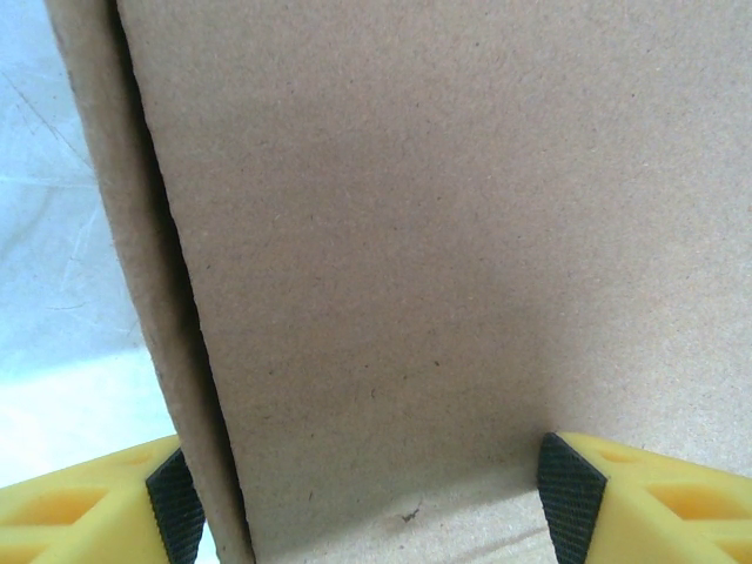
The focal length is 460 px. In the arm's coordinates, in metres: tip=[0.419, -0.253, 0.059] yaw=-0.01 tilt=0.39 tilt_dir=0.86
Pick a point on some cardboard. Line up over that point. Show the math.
Cardboard: pixel (461, 216)
Spot straight below the gripper: (373, 458)
Offset right in the image: about 0.015 m
Offset up in the image: about 0.048 m
Image right, in the arm's axes = (cos(yaw), sin(yaw)) = (cos(-0.01), sin(-0.01)) = (1.000, -0.010)
Image up, in the arm's axes = (-sin(yaw), cos(yaw)) = (0.010, 1.000)
Move = offset right * image right + offset up * image up = 0.015 * (1.000, -0.010) + 0.048 * (0.010, 1.000) = (0.015, 0.048) m
Goal = tip + move = (0.419, -0.253) + (0.015, 0.048) = (0.434, -0.205) m
Length of the move = sqrt(0.015^2 + 0.048^2) = 0.050 m
Already lined up (within 0.02 m)? 0.050 >= 0.02, so no
